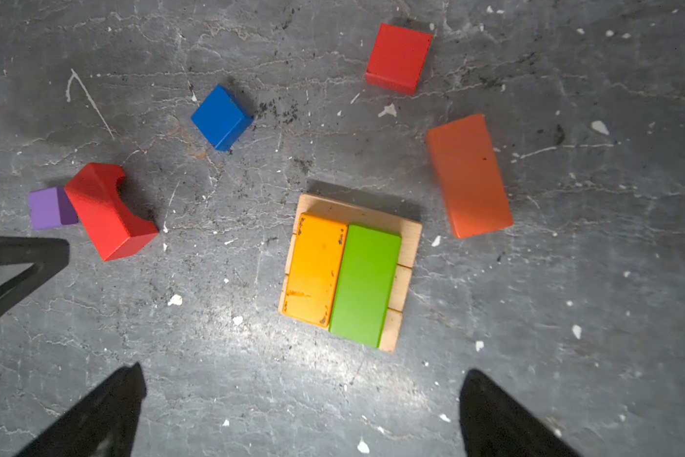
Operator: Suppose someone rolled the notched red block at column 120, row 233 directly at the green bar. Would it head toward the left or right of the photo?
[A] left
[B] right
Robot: [B]
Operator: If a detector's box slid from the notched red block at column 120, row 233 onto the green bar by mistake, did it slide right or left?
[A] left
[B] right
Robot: [B]
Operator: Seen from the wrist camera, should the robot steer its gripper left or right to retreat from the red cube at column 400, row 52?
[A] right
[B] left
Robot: [B]
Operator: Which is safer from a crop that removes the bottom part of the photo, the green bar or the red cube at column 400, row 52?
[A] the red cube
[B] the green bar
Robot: [A]
